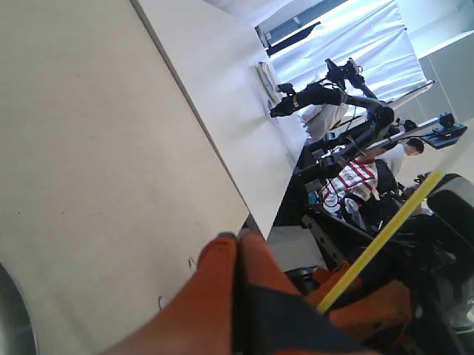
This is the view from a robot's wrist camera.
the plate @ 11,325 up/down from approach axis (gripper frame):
18 cm down.
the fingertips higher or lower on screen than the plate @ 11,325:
Higher.
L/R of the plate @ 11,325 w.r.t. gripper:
Left.
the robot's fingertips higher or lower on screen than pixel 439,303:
Higher.
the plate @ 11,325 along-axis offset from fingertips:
15 cm.
